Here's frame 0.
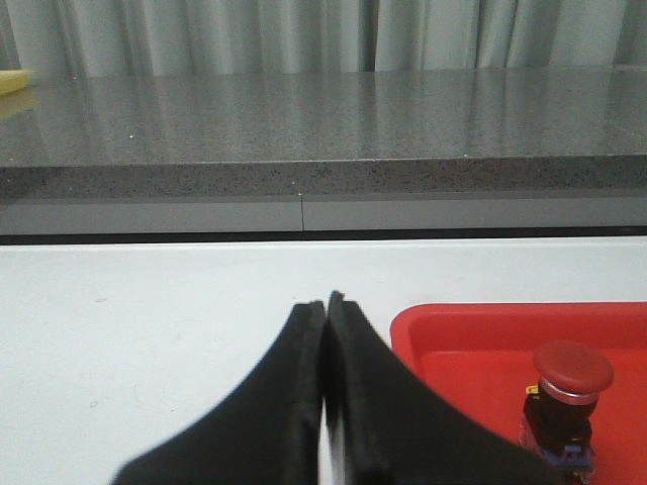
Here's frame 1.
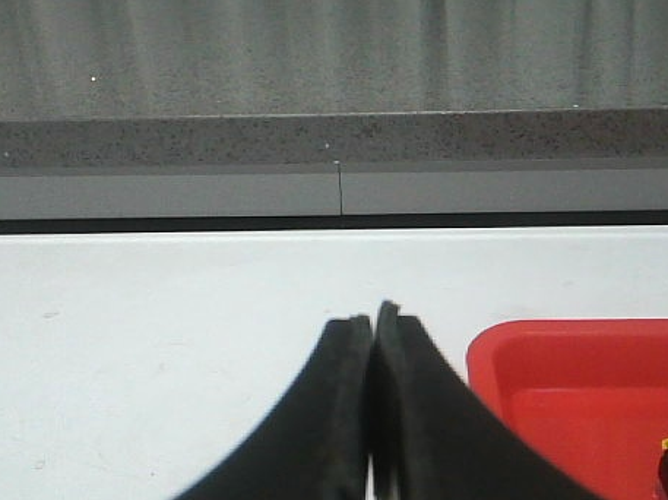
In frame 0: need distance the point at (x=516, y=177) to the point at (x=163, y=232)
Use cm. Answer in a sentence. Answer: The distance separating the point at (x=516, y=177) and the point at (x=163, y=232) is roughly 39.9 centimetres.
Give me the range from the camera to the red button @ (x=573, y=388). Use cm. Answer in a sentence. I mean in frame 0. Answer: The photo places the red button @ (x=573, y=388) at a depth of 24.4 centimetres.
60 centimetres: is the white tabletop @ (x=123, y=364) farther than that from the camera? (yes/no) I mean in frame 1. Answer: No
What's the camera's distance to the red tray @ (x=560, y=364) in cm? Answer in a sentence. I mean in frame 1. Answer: The red tray @ (x=560, y=364) sits 38.3 centimetres from the camera.
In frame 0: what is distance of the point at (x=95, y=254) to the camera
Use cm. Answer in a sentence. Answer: Looking through the camera, the point at (x=95, y=254) is about 55.4 centimetres away.
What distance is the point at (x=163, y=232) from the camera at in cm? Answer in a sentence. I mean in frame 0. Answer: The range from the camera to the point at (x=163, y=232) is 58.4 centimetres.
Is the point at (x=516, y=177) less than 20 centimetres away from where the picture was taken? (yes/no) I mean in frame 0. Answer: No
